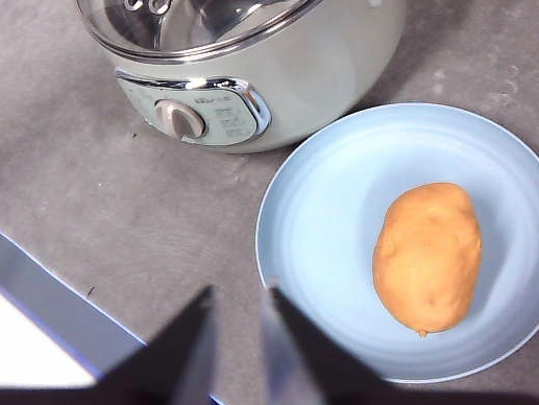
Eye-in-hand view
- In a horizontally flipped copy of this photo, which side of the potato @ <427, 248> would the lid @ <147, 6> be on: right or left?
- right
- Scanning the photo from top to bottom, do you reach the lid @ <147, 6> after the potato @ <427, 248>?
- no
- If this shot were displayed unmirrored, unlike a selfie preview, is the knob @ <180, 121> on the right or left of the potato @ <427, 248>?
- left
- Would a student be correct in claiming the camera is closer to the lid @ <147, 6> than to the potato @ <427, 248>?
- no
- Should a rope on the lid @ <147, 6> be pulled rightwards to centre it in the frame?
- yes
